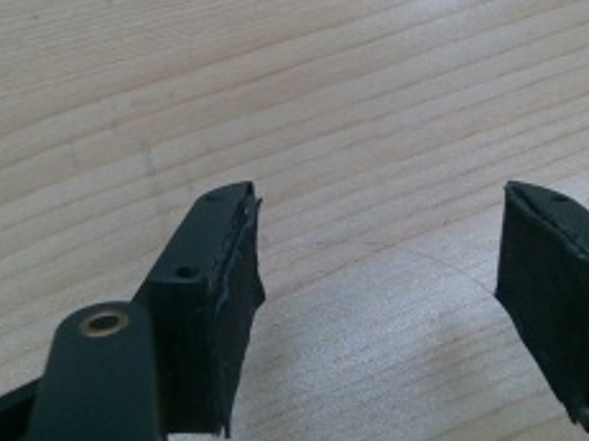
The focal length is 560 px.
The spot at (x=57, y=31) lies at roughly 0.18 meters from the camera.
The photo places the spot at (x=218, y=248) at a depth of 0.08 meters.
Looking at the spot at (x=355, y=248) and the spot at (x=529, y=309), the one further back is the spot at (x=355, y=248).
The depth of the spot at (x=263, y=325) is 0.13 meters.
